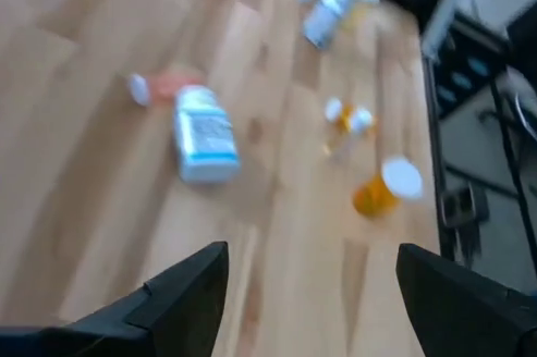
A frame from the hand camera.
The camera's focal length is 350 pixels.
Q1. how far do I still have to push forward to be even with the white cap at (400, 172)
Round it.
A1. 0.25 meters.

Q2. Which way is the white cap at (400, 172) from the fingertips, left or right, and how far? Round it.
A2. 0.10 meters to the right.

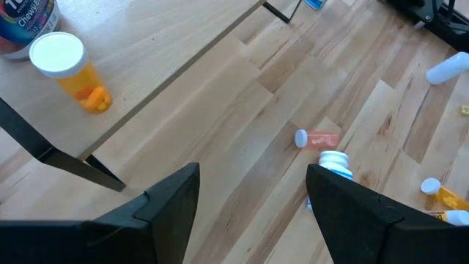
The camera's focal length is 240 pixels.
Q3. how far do I still have to push forward to be even with the white-capped orange bottle at (57, 50)
Round it.
A3. 0.04 meters.

Q4. Which way is the white-capped orange bottle at (57, 50) from the fingertips, left or right, and how far? Round it.
A4. 0.11 meters to the left.

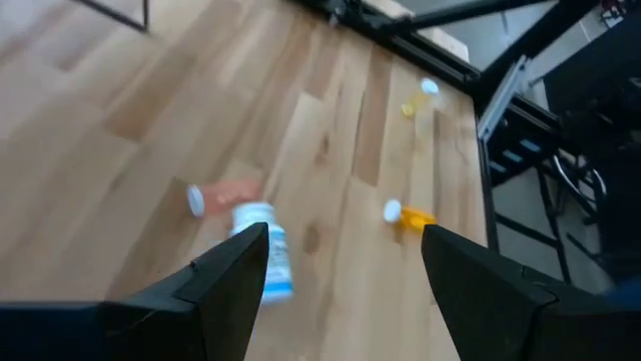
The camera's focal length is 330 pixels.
Q5. how far do I still have to push forward to be even with the small white bottle at (250, 212)
Round it.
A5. 0.17 meters.

Q6. Which way is the small white bottle at (250, 212) from the fingertips, left or right, and how far? Round it.
A6. 0.08 meters to the left.

